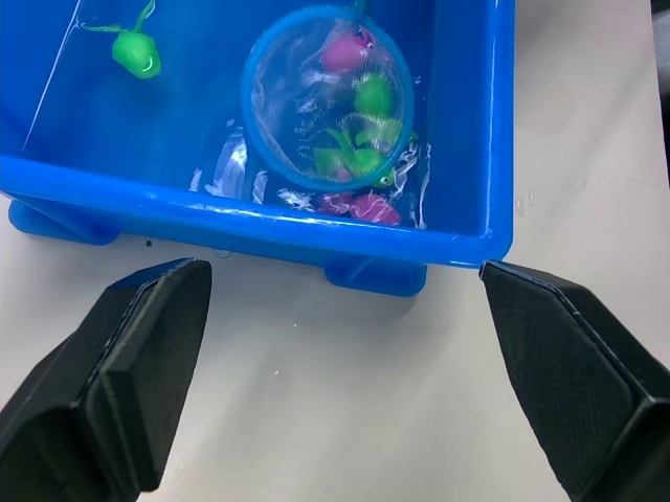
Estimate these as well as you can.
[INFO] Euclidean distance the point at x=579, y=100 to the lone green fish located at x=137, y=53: 0.23 m.
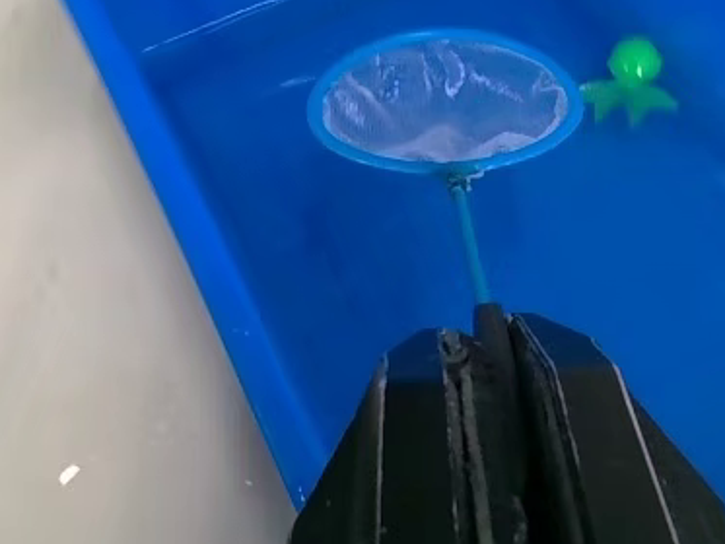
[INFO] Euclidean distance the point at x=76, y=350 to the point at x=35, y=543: 0.06 m.
